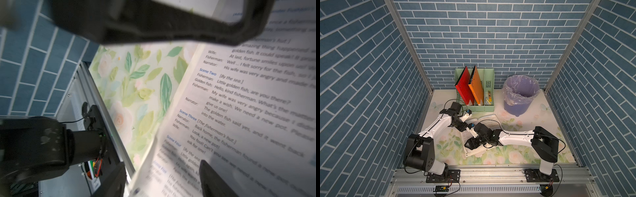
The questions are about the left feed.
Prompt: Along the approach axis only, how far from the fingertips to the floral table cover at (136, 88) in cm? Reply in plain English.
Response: Still 14.8 centimetres.

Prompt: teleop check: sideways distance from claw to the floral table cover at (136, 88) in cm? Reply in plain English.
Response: Approximately 4.5 centimetres to the left.

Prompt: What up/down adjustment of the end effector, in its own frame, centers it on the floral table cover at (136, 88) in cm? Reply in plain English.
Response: Around 0.7 centimetres up, I think.

